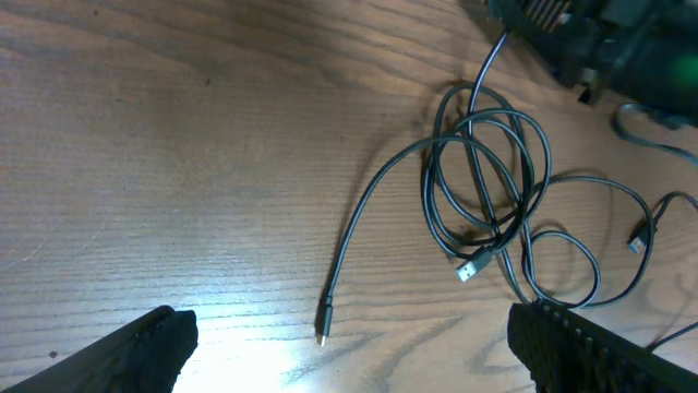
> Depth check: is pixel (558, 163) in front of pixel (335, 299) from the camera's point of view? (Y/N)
N
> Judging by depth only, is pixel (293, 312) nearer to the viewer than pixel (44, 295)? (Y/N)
N
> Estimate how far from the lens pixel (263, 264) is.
0.232 meters
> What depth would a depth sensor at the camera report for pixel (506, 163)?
0.312 meters
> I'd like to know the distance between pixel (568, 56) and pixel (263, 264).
0.225 meters
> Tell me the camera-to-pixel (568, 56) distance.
0.204 meters
